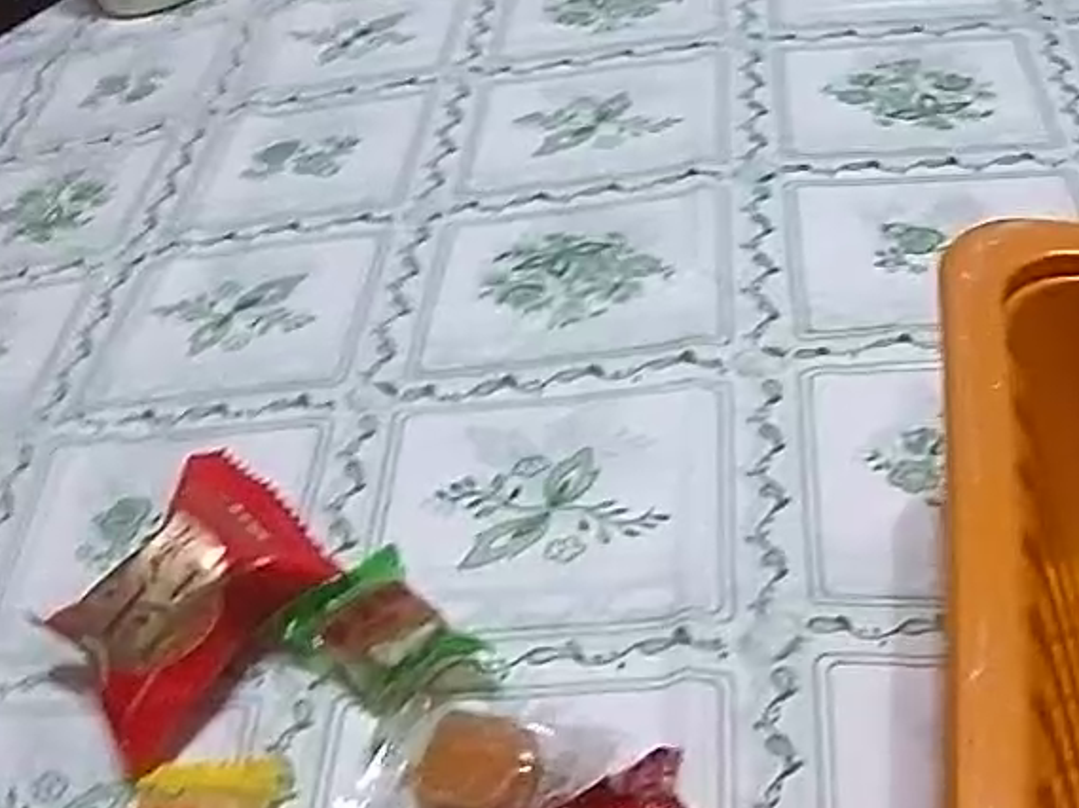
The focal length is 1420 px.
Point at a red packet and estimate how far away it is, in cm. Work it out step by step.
Pixel: (173, 624)
Endpoints: (123, 561), (241, 668)
Size in pixels = sqrt((241 - 123)**2 + (668 - 561)**2) = 159 px
True size ~ 3.4 cm
Distance = focal length * true size / size in pixels = 1420 * 3.4 / 159 = 30.4 cm
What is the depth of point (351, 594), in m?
0.292
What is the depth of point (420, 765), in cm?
26.3
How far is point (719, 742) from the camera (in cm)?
26.9
